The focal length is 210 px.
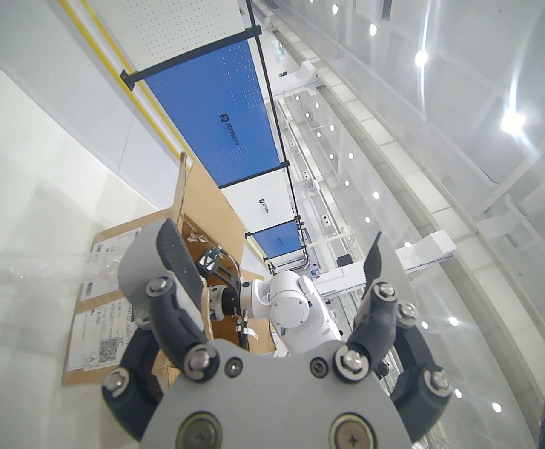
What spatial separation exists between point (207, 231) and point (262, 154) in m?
2.217

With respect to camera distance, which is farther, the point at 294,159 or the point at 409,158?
the point at 294,159

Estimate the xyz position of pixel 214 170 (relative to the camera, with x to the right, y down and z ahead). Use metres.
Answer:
(-0.785, -0.679, 2.520)

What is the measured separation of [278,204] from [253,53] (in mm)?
1997

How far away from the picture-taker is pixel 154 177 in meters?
1.660

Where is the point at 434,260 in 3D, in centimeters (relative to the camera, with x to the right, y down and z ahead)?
(349.1, 80.2, 439.4)

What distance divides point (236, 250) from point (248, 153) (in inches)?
81.84

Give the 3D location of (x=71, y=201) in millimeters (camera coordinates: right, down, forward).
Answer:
(-349, -39, 324)

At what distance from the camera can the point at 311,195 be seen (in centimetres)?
743.7

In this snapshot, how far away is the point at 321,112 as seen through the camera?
25.194 feet

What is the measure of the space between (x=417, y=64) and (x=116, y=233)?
6.368 meters

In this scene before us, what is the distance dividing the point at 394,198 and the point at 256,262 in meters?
4.354

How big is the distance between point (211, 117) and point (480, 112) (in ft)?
15.834

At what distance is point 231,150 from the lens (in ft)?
7.681

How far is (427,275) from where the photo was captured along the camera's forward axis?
533.2 cm

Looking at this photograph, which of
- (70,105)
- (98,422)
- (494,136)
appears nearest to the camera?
(98,422)

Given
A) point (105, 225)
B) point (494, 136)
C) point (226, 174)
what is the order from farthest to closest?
1. point (494, 136)
2. point (226, 174)
3. point (105, 225)

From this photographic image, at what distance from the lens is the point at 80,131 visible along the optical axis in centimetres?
106.1

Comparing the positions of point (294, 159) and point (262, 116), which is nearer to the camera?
point (262, 116)

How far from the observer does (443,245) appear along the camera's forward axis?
426.7 cm

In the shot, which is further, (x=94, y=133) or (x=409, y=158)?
(x=409, y=158)

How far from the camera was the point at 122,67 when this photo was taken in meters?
1.534

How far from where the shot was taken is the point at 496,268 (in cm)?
394.8
